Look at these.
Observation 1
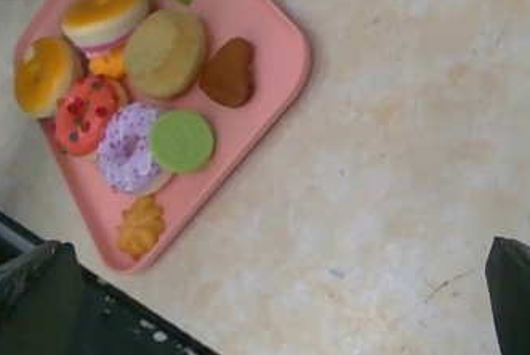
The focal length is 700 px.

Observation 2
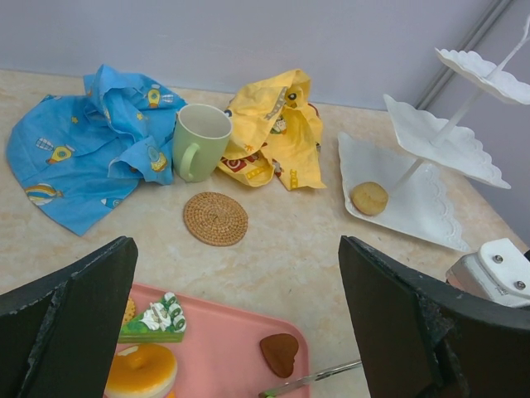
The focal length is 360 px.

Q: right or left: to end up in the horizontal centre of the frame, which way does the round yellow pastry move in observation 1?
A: Right
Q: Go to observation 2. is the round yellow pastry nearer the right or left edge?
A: Right
